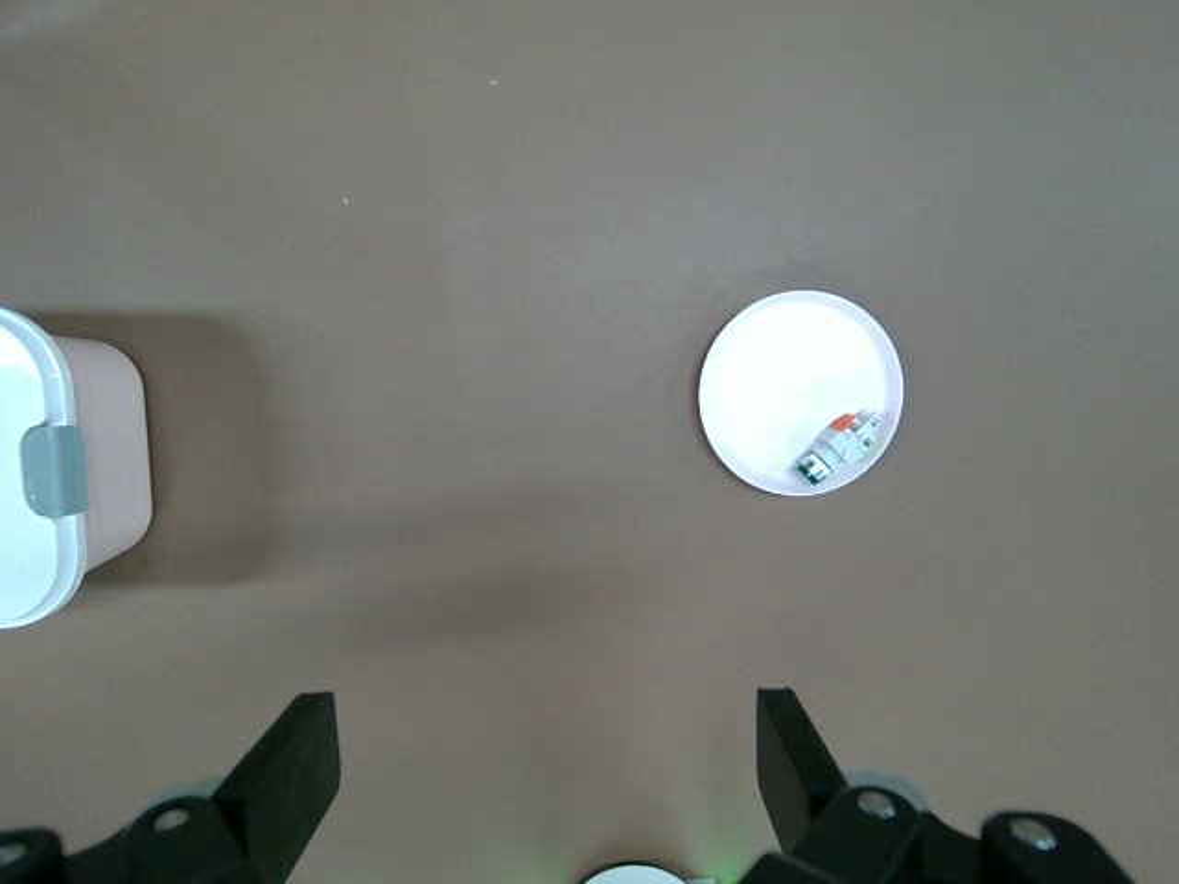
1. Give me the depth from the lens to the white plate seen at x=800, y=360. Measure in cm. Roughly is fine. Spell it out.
sixty-five centimetres
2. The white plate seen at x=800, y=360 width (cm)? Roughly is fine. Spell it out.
eighteen centimetres
